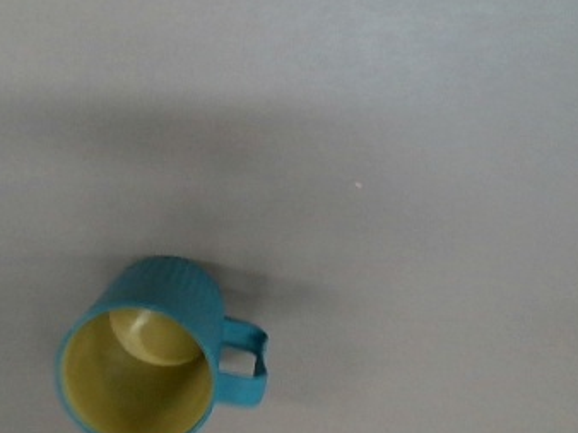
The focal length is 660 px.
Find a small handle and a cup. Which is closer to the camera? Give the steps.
Small handle: at (236, 391), depth: about 36.3 cm
Cup: at (141, 382), depth: about 40.5 cm
Compare the depths: 36.3 < 40.5
Answer: small handle
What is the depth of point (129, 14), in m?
0.384
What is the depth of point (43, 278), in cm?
42.6
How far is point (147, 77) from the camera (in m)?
0.392
